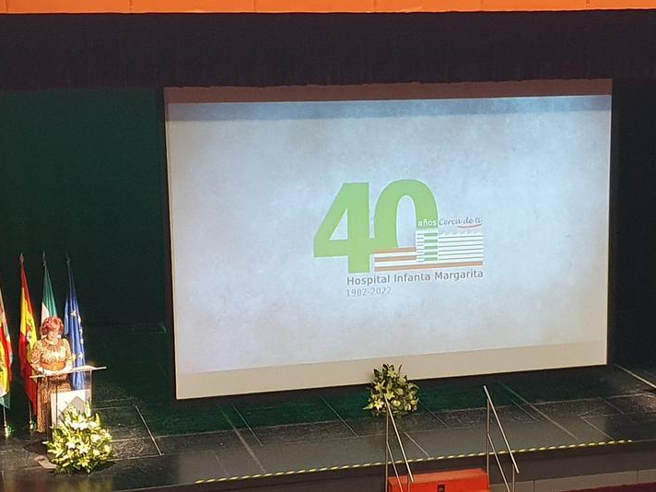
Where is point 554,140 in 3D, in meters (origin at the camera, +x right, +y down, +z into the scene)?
(2.57, -1.20, 15.50)

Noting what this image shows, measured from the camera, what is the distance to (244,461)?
13.8 meters

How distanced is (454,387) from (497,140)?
2.99 metres

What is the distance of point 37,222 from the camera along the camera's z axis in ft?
61.0

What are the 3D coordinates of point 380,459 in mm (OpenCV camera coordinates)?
(532, 2148, 13759)

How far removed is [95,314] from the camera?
19.1 meters

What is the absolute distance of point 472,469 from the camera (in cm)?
1381

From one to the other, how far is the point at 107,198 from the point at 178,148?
4746 mm

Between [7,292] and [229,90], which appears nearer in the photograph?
[229,90]

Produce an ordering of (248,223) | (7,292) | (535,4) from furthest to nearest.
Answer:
(7,292), (248,223), (535,4)

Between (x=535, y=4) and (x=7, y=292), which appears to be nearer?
(x=535, y=4)

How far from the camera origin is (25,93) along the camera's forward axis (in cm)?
1829

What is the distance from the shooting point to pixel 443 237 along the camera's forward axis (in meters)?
15.3

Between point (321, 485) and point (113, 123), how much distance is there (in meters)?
7.22

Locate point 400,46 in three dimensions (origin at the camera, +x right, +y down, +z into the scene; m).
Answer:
(0.75, -2.06, 14.19)

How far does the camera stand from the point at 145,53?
13541 mm

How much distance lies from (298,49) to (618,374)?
604 cm

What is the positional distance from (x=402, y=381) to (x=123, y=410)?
314 centimetres

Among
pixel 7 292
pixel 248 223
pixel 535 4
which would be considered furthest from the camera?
pixel 7 292

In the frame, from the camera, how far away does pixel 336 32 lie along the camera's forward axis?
1401cm

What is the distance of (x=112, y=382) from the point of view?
16577mm

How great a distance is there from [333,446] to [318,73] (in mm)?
3839

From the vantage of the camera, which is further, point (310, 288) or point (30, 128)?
point (30, 128)
